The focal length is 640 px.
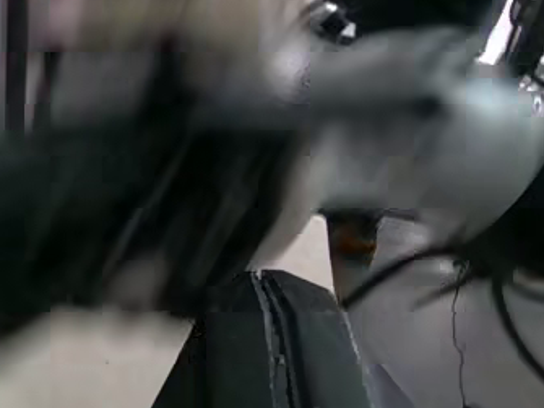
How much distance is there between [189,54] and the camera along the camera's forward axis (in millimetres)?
120

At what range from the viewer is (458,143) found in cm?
20.5

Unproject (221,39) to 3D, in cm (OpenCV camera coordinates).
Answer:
(-0.9, -3.0, 12.0)

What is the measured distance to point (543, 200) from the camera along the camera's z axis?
21.9 cm

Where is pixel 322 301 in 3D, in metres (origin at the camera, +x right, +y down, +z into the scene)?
(0.006, 0.012, 0.082)

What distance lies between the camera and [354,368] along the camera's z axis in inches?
2.75

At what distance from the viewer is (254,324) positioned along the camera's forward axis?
0.246 ft

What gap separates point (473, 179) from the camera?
21.1 cm

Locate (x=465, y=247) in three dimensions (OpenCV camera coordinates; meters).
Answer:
(0.067, 0.016, 0.231)

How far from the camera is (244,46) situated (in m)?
0.122

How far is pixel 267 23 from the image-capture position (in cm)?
12.2

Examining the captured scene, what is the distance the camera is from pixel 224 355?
0.070 m
